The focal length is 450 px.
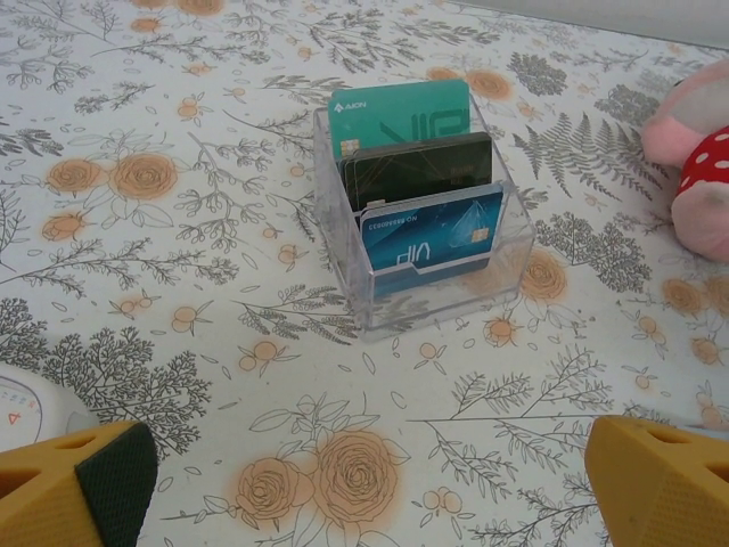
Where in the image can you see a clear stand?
(343, 218)

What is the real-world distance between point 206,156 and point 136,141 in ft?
0.156

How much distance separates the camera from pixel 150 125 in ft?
1.010

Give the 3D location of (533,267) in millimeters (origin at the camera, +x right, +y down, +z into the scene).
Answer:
(116, -4, 298)

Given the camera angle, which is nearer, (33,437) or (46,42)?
(33,437)

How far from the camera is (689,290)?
31.0 cm

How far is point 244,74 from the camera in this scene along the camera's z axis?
0.350 m

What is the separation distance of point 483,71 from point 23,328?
0.396m

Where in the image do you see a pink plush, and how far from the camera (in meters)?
[697,149], 0.325 meters

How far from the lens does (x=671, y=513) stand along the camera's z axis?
0.069m

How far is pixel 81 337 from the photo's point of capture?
0.747 feet

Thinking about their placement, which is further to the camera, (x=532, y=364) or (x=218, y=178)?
(x=218, y=178)

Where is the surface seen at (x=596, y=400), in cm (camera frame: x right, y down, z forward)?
(13.6, 7.3, 25.6)

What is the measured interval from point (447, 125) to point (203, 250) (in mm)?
164

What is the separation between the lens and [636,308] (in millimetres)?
294

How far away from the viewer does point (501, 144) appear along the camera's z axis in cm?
35.7

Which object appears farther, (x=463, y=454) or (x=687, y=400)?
(x=687, y=400)

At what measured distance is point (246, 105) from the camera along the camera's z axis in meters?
0.333

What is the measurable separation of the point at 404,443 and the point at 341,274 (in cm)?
10.0
